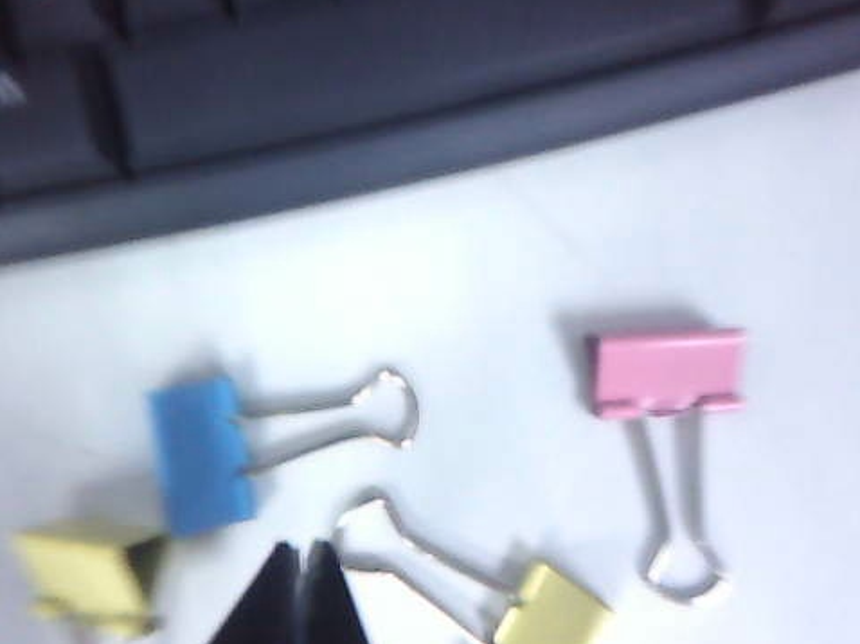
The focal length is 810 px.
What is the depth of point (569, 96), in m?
0.145
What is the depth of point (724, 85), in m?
0.148
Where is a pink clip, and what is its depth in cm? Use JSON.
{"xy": [650, 373], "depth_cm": 14.6}
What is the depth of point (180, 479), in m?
0.142
